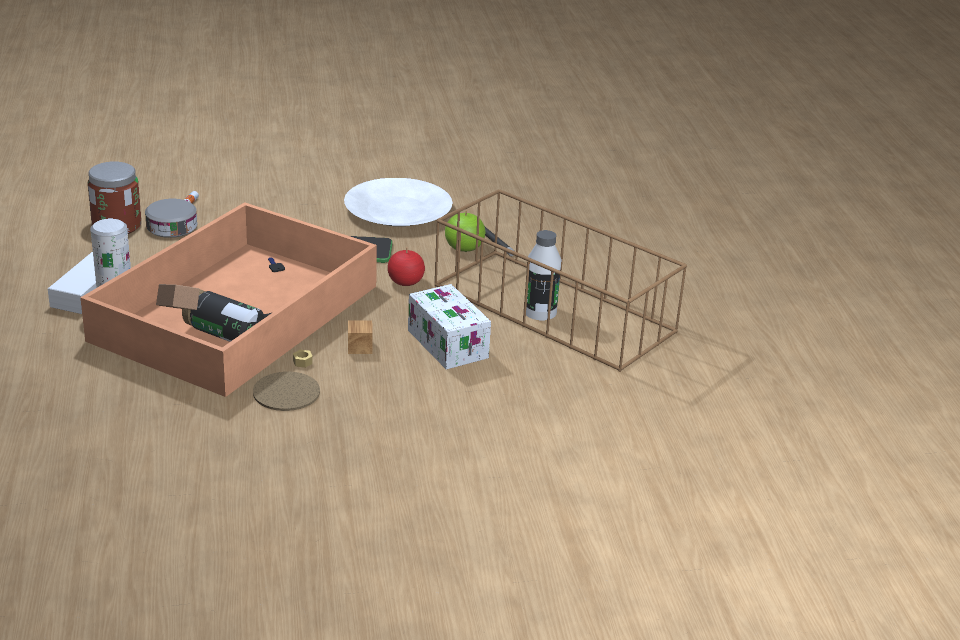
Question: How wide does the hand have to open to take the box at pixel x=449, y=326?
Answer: That'd be about 0.10m.

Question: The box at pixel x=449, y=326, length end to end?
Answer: I'd guess 0.14m.

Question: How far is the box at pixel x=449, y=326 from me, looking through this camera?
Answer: Depth: 2.04m.

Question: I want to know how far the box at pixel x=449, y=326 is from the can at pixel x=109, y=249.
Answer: Best guess: 0.52m.

